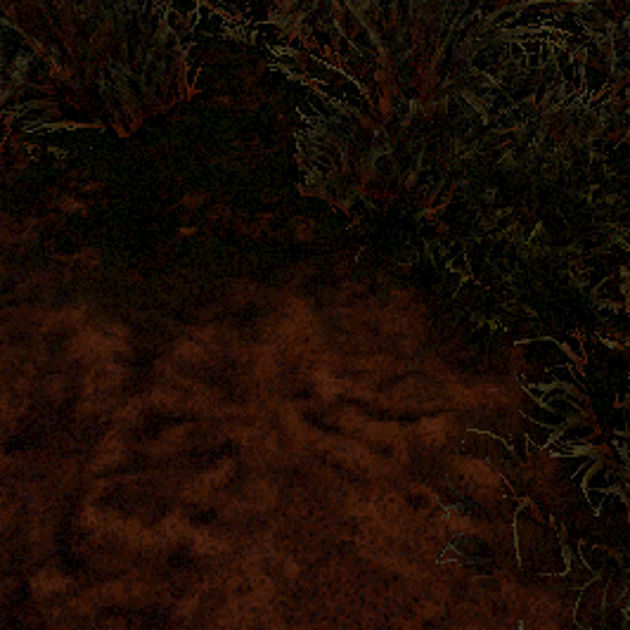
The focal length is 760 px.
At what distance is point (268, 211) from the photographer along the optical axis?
2011mm

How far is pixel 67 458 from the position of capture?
175 centimetres

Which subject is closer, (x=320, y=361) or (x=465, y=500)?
(x=465, y=500)

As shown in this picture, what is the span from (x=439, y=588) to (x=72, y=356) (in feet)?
3.05

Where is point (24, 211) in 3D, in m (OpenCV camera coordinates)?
(-0.72, -0.29, 2.07)

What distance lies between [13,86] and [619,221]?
5.65 ft

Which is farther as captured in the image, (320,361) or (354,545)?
(320,361)

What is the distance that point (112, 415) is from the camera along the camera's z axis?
5.76 feet

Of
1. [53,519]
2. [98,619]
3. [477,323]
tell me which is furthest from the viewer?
[477,323]

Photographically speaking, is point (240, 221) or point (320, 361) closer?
point (320, 361)

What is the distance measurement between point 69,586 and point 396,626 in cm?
60

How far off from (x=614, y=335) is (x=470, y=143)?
0.66 m

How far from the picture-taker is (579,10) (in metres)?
2.22

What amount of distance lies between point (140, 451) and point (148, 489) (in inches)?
3.1

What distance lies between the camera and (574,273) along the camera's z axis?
1852mm

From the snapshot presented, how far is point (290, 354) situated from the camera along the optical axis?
1.80 m

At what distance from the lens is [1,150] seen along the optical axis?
217 cm

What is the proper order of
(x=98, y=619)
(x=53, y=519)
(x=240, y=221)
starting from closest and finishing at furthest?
1. (x=98, y=619)
2. (x=53, y=519)
3. (x=240, y=221)

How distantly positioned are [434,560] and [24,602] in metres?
0.74

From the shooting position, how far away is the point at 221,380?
1794 millimetres

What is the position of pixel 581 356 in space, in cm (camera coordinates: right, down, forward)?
(62, 9, 172)

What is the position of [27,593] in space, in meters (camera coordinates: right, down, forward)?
(-0.50, 0.47, 1.62)

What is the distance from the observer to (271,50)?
2242 millimetres
